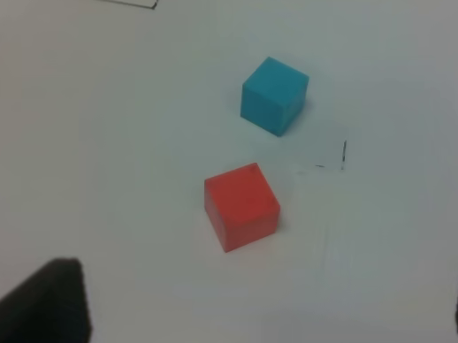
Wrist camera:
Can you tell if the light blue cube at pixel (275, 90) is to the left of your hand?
No
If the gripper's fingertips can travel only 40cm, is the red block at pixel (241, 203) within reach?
Yes
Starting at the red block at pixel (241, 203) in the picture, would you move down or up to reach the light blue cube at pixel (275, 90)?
Up
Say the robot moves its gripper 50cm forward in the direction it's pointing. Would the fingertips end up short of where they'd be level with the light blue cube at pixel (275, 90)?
No
